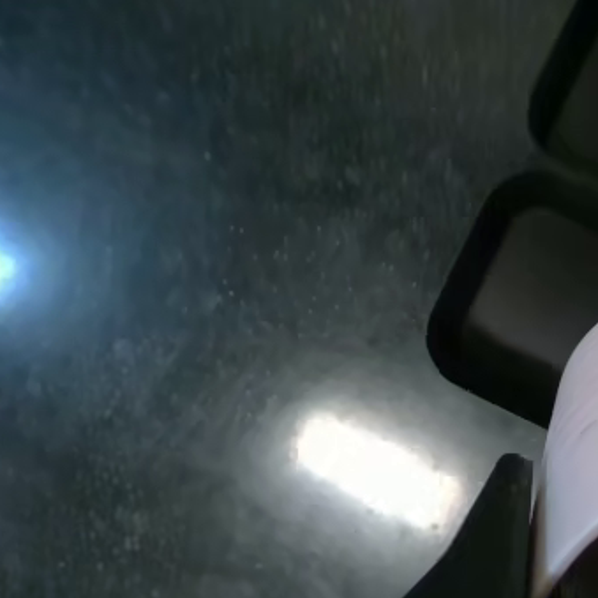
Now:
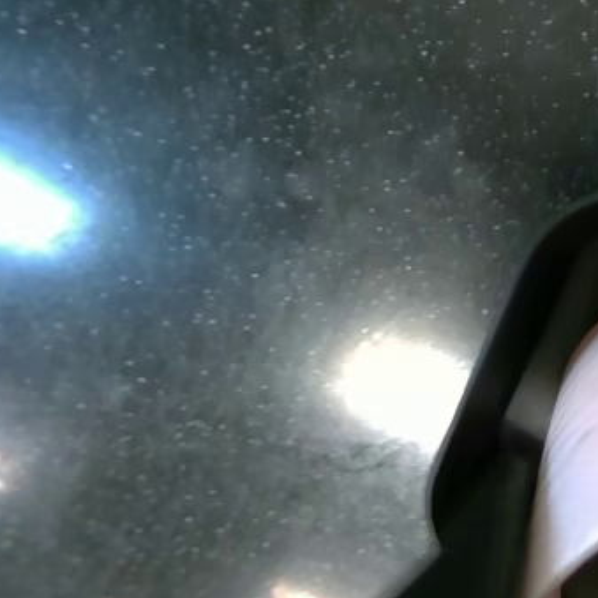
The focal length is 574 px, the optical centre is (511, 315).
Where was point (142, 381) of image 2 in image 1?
[228, 297]
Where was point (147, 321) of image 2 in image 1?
[238, 259]
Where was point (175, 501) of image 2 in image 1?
[239, 379]
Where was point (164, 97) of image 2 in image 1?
[271, 126]
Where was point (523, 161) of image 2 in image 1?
[480, 175]
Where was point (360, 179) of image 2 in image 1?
[384, 179]
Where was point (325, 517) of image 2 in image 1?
[340, 391]
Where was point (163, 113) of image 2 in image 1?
[268, 135]
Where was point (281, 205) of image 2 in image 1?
[334, 192]
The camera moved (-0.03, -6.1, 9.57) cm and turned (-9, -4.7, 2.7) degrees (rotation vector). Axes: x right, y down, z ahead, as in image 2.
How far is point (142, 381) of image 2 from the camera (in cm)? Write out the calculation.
Match in image 1: (228, 297)
Lens distortion: small
Without the rotation = (228, 297) rotated by (9, 4.7, -2.7) degrees = (278, 220)
Disparity in y = 220 - 381 = -161 px
Pixels from centre = 220 - 315 = -95 px
Depth = (focal length * move down - pixels from centre * move ahead) / disparity = (574 * (-6.1) - (-95) * 9.57) / (-161) = (-3501.4 - (-909.15)) / (-161) = -2592.25 / (-161) = 16.1 cm
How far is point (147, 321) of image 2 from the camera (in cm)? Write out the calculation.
Match in image 1: (238, 259)
Lens distortion: small
Without the rotation = (238, 259) rotated by (9, 4.7, -2.7) degrees = (283, 181)
Disparity in y = 181 - 321 = -140 px
Pixels from centre = 181 - 315 = -134 px
Depth = (focal length * move down - pixels from centre * move ahead) / disparity = (574 * (-6.1) - (-134) * 9.57) / (-140) = (-3501.4 - (-1282.38)) / (-140) = -2219.02 / (-140) = 15.9 cm
